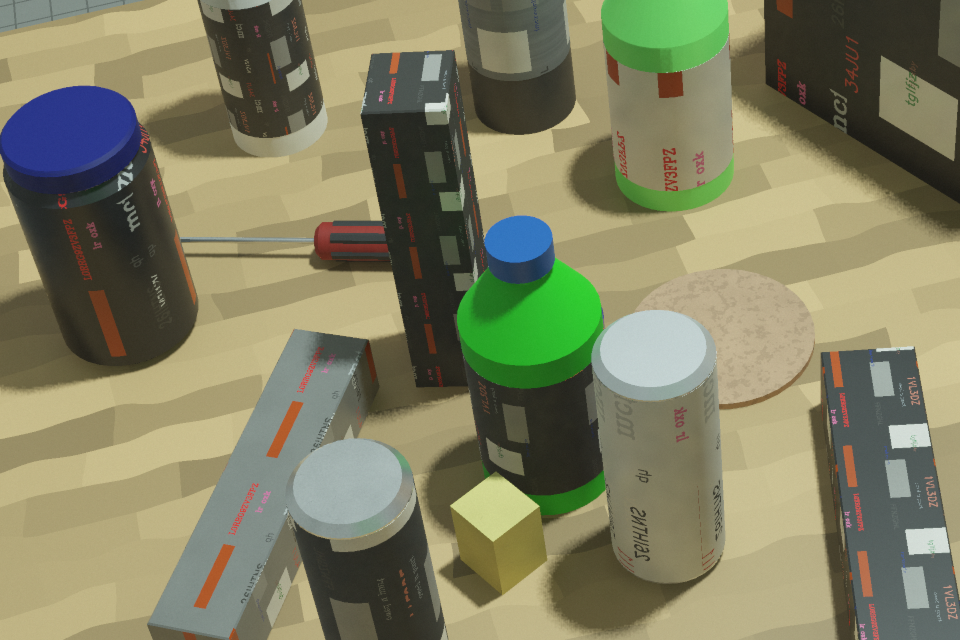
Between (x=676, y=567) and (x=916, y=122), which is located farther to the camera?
(x=916, y=122)

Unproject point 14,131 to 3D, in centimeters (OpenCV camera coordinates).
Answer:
(-23.1, -9.3, 100.8)

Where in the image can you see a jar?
(99, 224)

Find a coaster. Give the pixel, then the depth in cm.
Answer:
(744, 329), 104.2 cm

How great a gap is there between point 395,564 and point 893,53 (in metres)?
0.420

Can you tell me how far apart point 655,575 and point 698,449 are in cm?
8.4

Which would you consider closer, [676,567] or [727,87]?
[676,567]

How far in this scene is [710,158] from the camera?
3.595ft

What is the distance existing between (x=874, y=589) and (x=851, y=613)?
0.79 inches

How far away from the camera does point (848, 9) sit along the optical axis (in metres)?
1.081

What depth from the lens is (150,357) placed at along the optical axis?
107.3 centimetres

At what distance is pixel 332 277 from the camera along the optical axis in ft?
3.643

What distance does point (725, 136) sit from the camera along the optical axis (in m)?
1.097

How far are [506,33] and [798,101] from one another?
175mm

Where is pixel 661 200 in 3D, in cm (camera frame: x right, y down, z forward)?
(9.9, -6.5, 111.1)

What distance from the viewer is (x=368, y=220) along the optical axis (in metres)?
1.139

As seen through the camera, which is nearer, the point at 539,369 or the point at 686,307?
the point at 539,369

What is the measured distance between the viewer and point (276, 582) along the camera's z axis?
3.102 ft

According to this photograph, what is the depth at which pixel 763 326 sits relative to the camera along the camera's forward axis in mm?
1042
